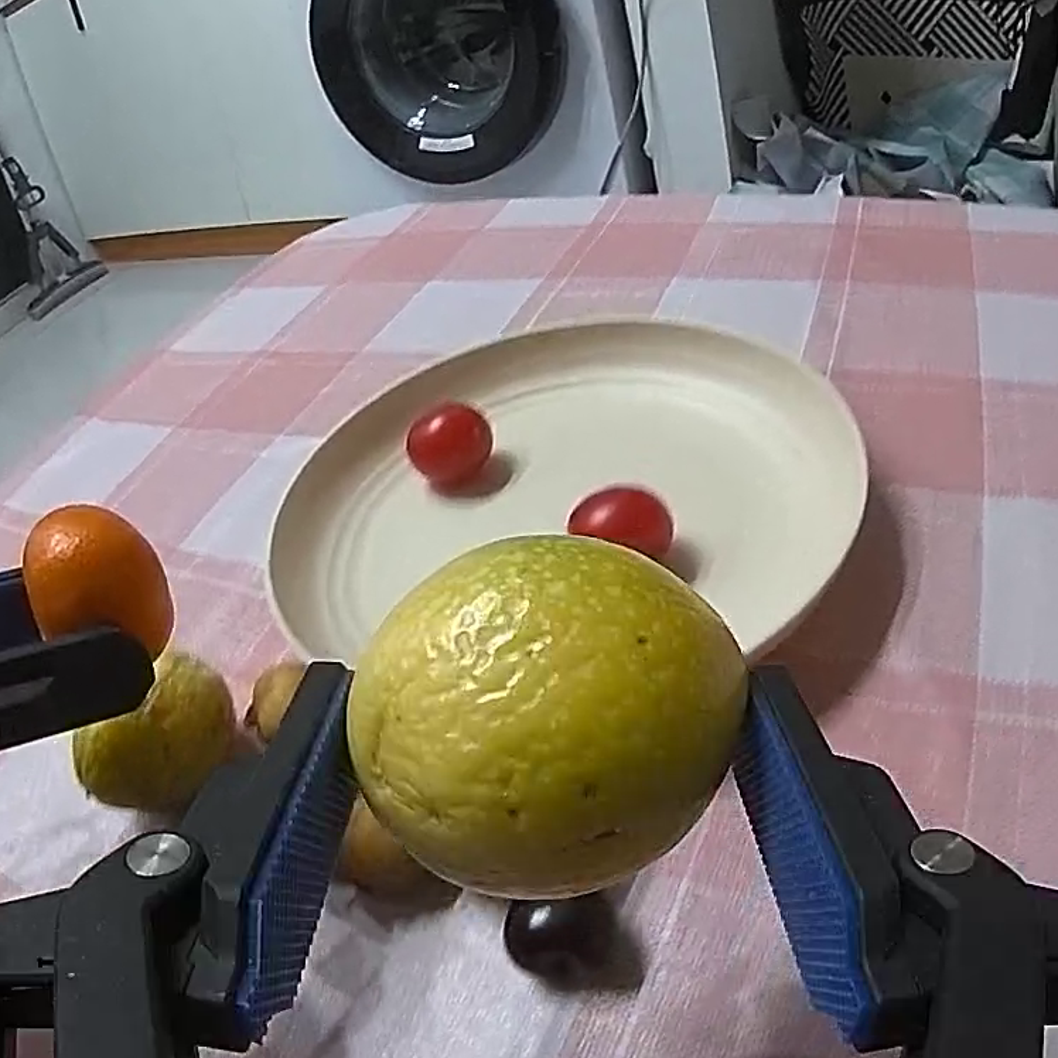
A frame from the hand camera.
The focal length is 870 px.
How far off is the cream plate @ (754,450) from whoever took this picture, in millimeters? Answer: 293 mm
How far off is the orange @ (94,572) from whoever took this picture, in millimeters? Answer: 162 mm
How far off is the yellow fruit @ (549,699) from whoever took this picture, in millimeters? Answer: 90 mm
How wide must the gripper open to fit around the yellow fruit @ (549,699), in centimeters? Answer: 4.6 cm
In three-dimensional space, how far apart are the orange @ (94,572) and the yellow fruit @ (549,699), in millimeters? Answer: 118 mm
